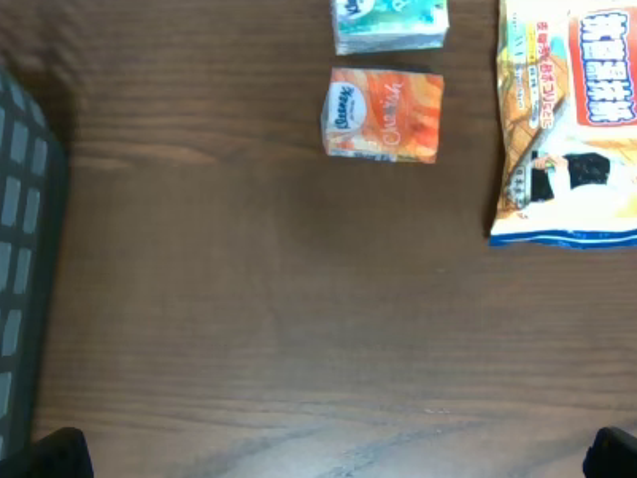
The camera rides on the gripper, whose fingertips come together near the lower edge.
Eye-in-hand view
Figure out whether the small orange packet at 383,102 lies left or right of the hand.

Right.

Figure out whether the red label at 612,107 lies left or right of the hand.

Right.

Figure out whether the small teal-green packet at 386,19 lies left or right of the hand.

Right.

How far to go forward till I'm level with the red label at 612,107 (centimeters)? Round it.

About 25 centimeters.

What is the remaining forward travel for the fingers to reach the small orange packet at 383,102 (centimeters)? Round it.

About 27 centimeters.

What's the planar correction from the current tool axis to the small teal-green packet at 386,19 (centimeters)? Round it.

Right: 4 centimeters, then up: 7 centimeters.

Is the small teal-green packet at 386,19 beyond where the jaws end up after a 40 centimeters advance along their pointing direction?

No.

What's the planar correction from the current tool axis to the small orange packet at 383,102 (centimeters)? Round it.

Right: 3 centimeters, then up: 3 centimeters.

